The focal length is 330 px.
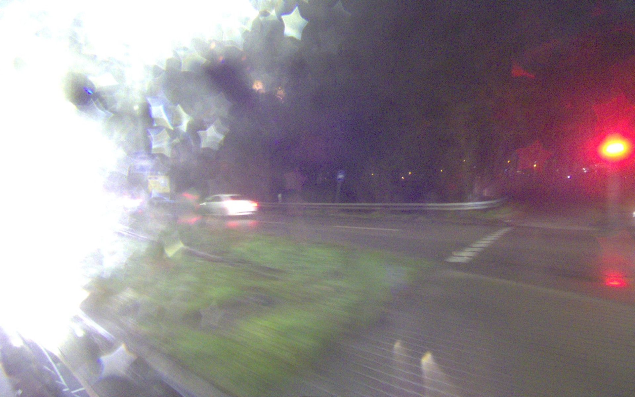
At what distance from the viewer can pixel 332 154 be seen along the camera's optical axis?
63751 mm

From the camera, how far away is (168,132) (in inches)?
376

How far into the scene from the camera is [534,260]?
5979mm

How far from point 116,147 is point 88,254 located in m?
2.95

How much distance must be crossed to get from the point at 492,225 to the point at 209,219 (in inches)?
582

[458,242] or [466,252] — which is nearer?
[466,252]

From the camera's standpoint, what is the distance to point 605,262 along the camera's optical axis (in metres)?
5.70

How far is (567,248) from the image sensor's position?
722cm

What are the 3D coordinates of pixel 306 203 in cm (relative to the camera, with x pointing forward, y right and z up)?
(2356, -46, -44)

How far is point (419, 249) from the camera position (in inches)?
296

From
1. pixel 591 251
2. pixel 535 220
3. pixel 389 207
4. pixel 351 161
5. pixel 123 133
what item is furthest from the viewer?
pixel 351 161

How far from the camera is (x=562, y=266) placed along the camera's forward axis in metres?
5.60

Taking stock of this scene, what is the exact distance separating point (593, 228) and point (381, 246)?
8.70 metres

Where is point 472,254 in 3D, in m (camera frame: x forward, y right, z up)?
(6.66, 3.22, -1.11)

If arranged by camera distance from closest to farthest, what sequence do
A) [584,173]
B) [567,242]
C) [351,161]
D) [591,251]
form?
[591,251] < [567,242] < [584,173] < [351,161]

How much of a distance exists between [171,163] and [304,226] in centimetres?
612

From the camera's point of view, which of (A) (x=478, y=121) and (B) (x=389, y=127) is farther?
(B) (x=389, y=127)

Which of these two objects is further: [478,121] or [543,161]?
[543,161]

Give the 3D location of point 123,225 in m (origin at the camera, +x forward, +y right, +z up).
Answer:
(9.48, -5.45, -0.77)

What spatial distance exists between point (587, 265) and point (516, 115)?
11.4 m

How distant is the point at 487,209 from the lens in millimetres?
18210

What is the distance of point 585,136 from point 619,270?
26865 mm

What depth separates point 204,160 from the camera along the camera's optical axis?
5194 cm
